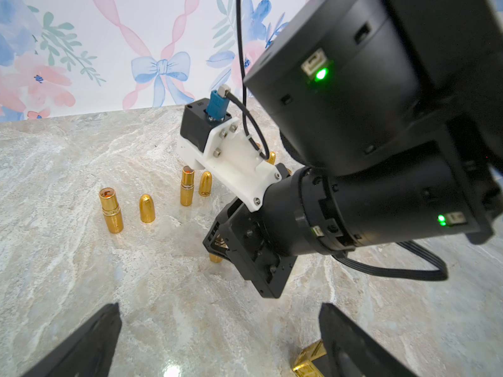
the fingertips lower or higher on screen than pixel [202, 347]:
Higher.
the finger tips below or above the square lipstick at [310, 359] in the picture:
Above.
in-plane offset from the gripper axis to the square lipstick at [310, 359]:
0.077 m to the right / 0.114 m down.
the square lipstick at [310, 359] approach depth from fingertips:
0.038 m.
